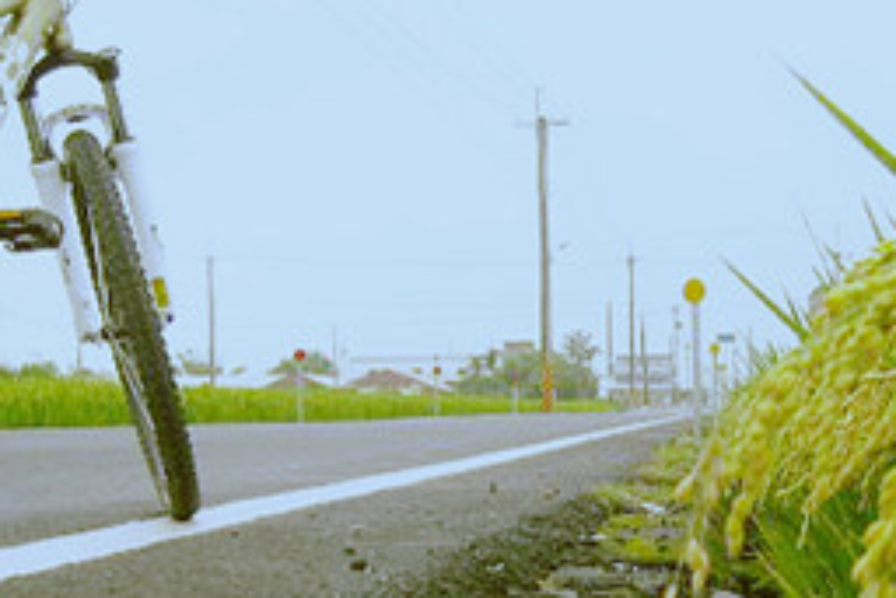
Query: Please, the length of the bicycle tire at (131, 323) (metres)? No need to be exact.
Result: approx. 0.6 metres
